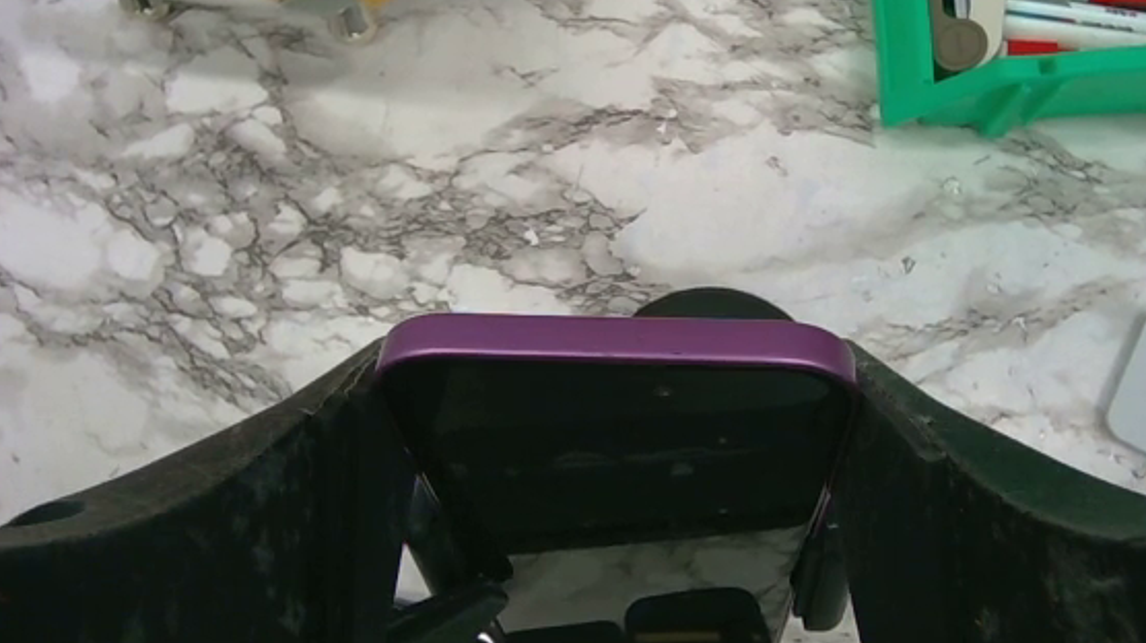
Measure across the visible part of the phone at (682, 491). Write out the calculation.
True span ~ 6.9 cm
Edge pixels: (424, 486), (824, 495)
Apparent span = sqrt((824 - 424)**2 + (495 - 486)**2) = 400 px
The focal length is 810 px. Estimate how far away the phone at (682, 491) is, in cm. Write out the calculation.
Distance from the camera = focal length * true span / apparent span = 810 * 6.9 / 400 = 14.0 cm
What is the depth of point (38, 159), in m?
0.443
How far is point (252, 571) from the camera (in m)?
0.084
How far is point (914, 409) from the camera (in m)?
0.104
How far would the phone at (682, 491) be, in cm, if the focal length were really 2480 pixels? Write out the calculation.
Distance from the camera = focal length * true span / apparent span = 2480 * 6.9 / 400 = 42.8 cm
